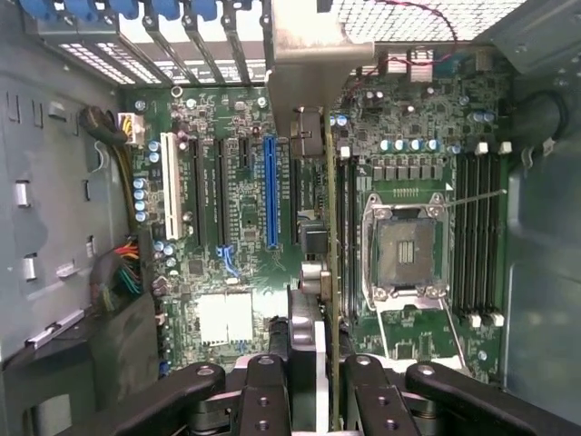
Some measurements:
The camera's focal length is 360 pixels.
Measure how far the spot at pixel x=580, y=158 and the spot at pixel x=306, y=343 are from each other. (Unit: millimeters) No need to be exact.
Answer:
approx 238 mm
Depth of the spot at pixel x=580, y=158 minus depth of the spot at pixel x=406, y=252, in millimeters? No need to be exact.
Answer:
That's about -79 mm.
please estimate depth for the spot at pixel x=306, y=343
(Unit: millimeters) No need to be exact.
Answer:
111 mm.
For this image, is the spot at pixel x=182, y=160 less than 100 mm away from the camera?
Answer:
no
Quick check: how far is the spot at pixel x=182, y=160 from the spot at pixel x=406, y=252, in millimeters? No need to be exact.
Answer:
It comes to 208 mm.
